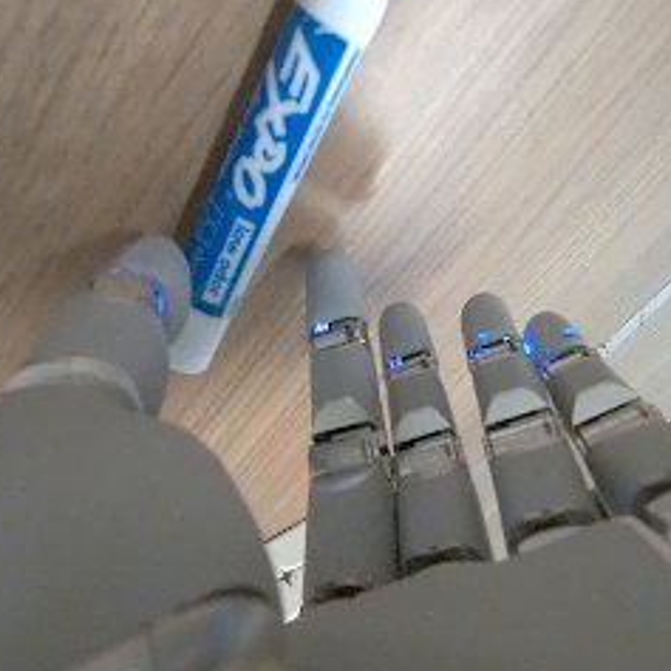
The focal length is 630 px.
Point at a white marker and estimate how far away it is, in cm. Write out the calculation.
Position in the image: (290, 94)
Edges: (258, 88), (329, 124)
Apparent size = √((329 − 258)² + (124 − 88)²) = 80 px
Actual size ≈ 1.5 cm
Distance from the camera = focal length × actual size / apparent size = 630 × 1.5 / 80 = 11.8 cm
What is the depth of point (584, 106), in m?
0.188
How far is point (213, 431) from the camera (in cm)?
21.0
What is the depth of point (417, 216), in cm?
18.6
